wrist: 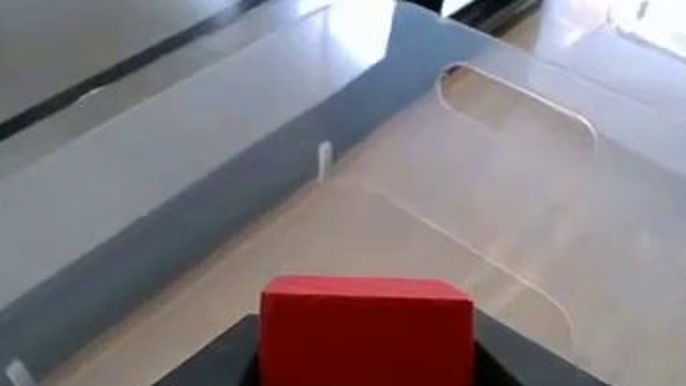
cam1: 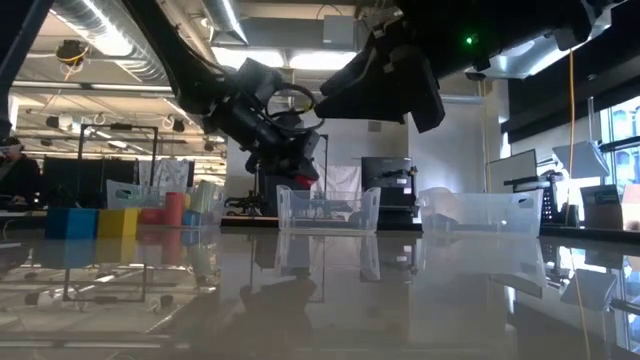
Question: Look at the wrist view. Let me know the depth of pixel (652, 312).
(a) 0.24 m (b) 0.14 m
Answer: a

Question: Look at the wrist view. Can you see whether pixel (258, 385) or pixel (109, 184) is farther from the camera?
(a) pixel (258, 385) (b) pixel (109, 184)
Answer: b

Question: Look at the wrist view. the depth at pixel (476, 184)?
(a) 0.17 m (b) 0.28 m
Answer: b

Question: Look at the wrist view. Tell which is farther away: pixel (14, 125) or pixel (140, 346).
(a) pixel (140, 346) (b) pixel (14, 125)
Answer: b

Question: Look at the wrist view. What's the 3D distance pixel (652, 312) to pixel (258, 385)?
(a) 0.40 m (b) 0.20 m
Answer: b

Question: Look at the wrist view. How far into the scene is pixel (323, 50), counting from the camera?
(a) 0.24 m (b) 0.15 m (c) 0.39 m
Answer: a

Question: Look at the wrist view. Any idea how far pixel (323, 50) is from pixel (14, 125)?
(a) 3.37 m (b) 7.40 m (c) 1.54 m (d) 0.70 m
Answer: c

